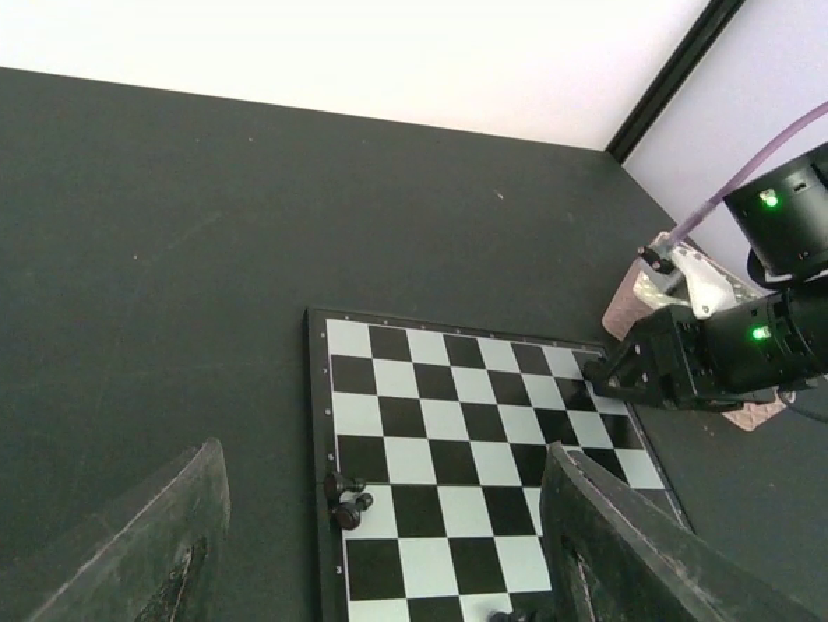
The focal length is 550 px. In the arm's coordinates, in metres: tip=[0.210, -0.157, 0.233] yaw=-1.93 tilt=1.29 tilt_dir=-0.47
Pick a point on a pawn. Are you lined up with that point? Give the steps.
Pawn: pixel (348, 513)
Spot straight below the gripper: below the picture
Gap right in the picture: about 0.052 m
Gap up in the picture: about 0.089 m
Picture right, in the arm's axes = (cos(yaw), sin(yaw)) = (cos(-1.93), sin(-1.93)) = (-0.352, -0.936)
Picture up, in the arm's axes = (-sin(yaw), cos(yaw)) = (0.936, -0.352)
Move = gap right * picture right + gap up * picture up = 0.052 * (-0.352, -0.936) + 0.089 * (0.936, -0.352) = (0.065, -0.080) m
New position = tip + move = (0.210, -0.157) + (0.065, -0.080) = (0.275, -0.237) m
Distance to move = sqrt(0.065^2 + (-0.080)^2) = 0.103 m
Lined up (within 0.02 m)? 0.103 >= 0.02, so no
